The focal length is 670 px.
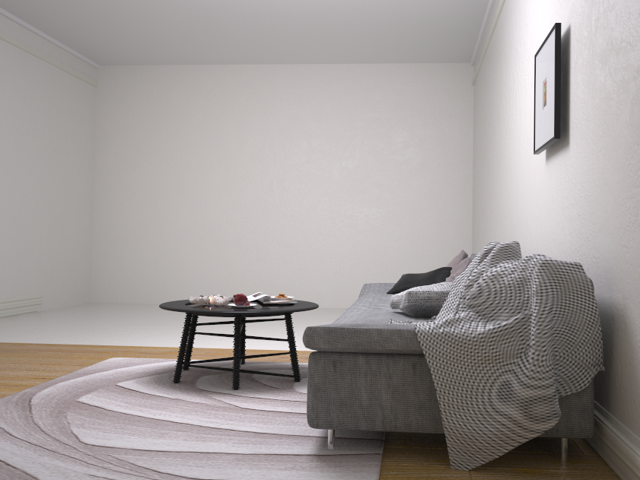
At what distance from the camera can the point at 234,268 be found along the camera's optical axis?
9017 millimetres

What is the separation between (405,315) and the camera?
3.40m

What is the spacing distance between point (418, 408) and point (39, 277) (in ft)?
21.6

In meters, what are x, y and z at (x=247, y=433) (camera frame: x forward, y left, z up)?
(2.85, 0.30, -0.81)

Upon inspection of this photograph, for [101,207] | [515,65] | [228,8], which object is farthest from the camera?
[101,207]

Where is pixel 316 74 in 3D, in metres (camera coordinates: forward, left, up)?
(8.89, 0.04, 2.18)

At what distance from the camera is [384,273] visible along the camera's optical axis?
874 centimetres

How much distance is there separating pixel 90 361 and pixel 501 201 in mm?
3470

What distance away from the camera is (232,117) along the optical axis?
905 centimetres

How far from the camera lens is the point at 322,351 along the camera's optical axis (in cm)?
259

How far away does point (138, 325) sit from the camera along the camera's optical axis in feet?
22.1

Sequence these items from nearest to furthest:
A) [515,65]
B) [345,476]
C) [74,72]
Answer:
[345,476] < [515,65] < [74,72]

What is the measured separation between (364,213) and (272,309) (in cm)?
517

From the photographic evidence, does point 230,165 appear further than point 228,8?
Yes

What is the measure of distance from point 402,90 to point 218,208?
9.44 feet

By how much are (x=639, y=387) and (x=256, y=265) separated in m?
7.06

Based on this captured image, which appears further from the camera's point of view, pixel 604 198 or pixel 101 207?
pixel 101 207

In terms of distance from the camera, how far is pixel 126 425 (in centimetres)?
298

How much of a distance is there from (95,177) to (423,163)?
4417 millimetres

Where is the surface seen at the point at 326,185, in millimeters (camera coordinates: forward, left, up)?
(8862, -92, 711)

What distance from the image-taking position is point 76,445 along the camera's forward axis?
8.82 ft

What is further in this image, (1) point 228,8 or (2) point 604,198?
(1) point 228,8

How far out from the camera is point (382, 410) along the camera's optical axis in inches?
100
